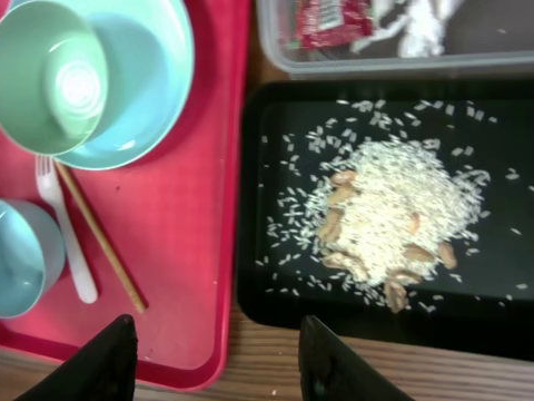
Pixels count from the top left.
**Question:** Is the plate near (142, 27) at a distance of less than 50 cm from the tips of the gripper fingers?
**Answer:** Yes

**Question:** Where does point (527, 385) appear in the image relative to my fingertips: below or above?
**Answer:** Below

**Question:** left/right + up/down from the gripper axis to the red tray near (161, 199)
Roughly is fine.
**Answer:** 5 cm to the left, then 7 cm down

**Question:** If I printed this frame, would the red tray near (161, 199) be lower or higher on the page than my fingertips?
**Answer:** Higher

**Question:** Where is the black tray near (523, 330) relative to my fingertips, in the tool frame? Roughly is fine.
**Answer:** 23 cm to the right, then 13 cm down, then 14 cm forward

